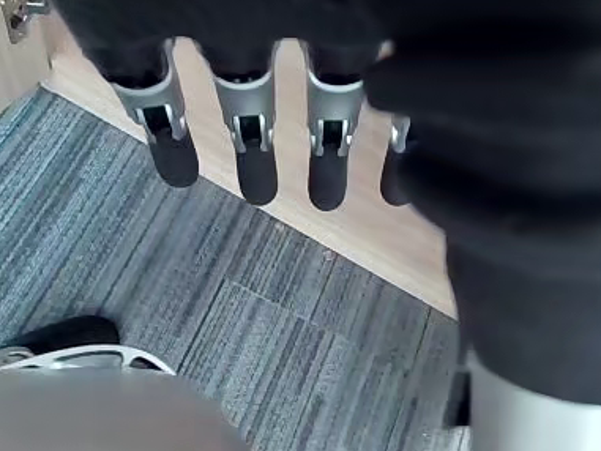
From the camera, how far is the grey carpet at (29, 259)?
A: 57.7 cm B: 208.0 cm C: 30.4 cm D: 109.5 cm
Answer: A
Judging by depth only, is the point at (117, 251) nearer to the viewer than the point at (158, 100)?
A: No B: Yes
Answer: A
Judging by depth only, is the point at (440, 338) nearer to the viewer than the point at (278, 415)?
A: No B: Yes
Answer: A
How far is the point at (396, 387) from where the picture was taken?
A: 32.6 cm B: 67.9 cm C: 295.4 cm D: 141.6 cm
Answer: B
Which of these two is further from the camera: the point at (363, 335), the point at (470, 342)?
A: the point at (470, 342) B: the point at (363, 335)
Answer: B
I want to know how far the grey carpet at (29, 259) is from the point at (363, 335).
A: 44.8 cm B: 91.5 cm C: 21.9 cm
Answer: A
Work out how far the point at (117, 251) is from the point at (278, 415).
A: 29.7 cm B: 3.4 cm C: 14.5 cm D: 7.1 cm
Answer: A
